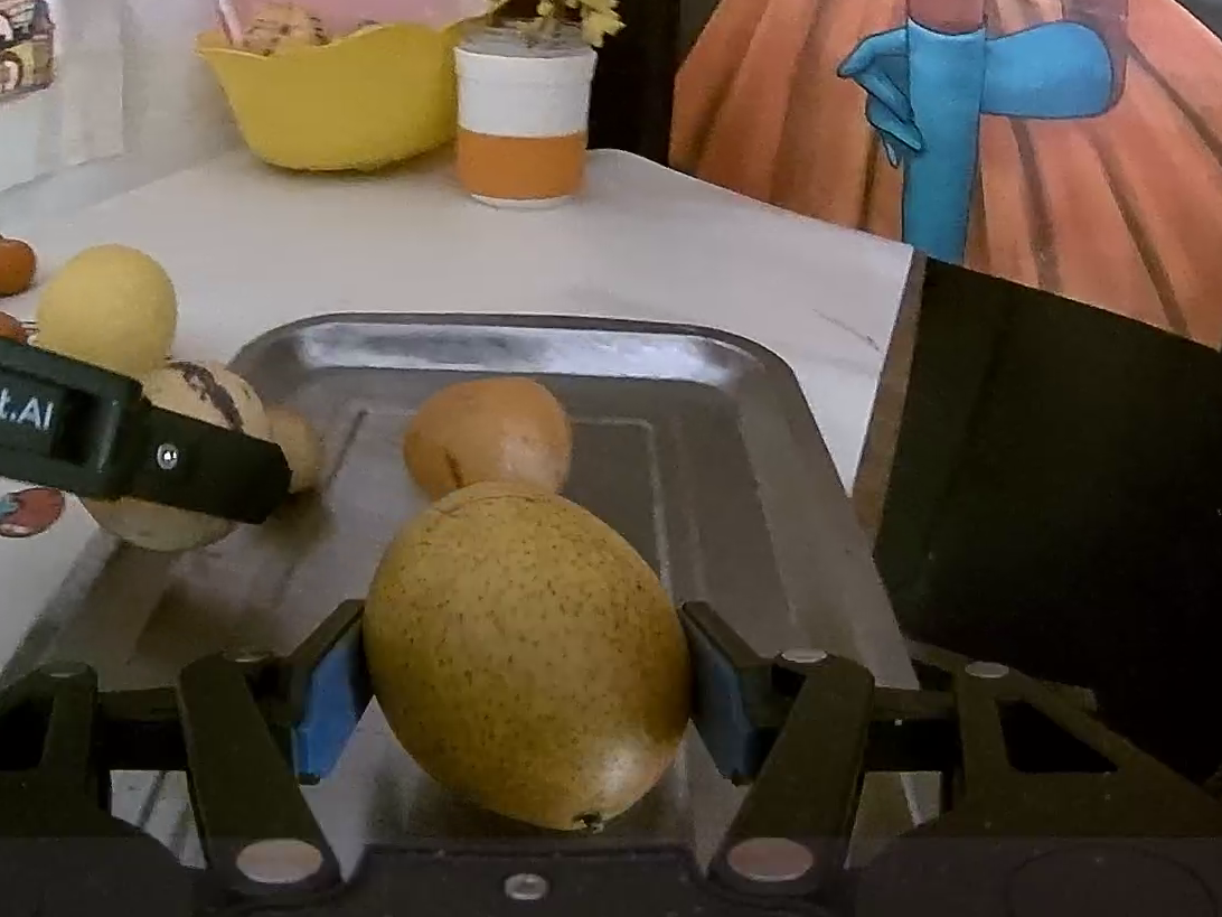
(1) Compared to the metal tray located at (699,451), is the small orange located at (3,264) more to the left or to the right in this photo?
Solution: left
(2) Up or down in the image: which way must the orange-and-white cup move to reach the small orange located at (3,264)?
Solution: down
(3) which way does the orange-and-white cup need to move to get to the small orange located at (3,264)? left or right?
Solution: left
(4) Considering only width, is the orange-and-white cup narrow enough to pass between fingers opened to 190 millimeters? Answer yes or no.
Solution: yes
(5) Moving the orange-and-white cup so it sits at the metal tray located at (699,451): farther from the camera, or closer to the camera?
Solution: closer
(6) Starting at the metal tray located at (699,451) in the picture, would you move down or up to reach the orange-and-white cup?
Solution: up
